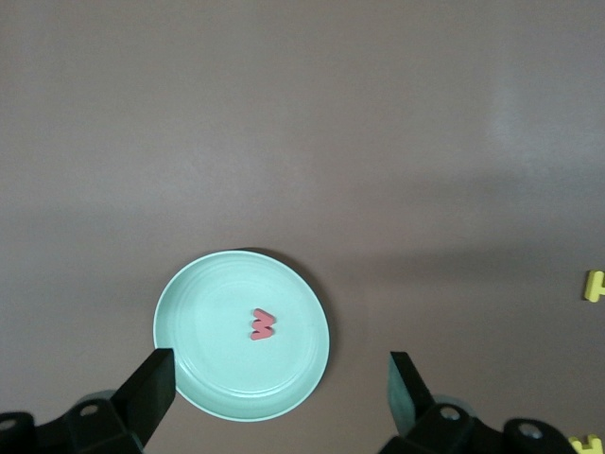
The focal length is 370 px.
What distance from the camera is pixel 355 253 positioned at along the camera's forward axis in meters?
0.405

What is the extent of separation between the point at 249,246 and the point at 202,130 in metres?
0.139

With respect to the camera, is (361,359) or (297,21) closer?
(297,21)

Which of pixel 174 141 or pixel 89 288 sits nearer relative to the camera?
pixel 174 141

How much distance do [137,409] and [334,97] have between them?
0.345 metres

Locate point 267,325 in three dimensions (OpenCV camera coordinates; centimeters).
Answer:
(-4.4, 10.8, 41.6)

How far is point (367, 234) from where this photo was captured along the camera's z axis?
0.401 meters

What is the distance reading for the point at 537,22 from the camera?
360 mm

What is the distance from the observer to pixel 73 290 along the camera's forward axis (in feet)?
1.452

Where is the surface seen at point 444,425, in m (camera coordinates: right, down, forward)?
(0.038, 0.053, 0.099)

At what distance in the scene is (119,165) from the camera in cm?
41.8

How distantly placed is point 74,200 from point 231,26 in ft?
0.880

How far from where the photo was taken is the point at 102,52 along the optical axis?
403mm

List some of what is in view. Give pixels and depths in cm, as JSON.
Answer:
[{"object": "green plate", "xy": [203, 373], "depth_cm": 43.3}]

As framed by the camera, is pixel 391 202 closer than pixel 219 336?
Yes

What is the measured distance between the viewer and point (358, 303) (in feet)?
1.351

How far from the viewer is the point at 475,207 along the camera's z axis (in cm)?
38.7

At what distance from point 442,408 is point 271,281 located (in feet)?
1.026
